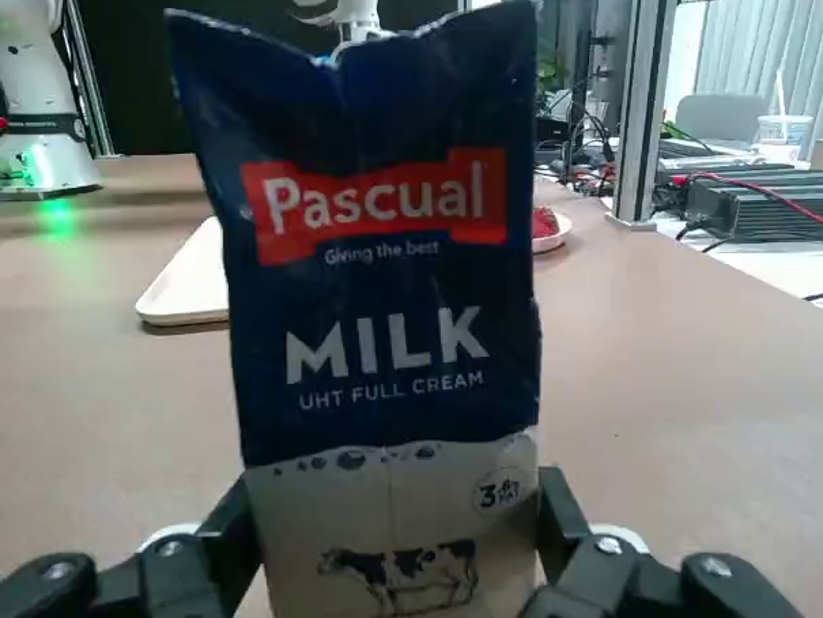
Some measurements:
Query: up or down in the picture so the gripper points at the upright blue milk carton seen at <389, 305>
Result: up
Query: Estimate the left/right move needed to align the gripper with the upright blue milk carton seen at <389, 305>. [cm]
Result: left by 0.1
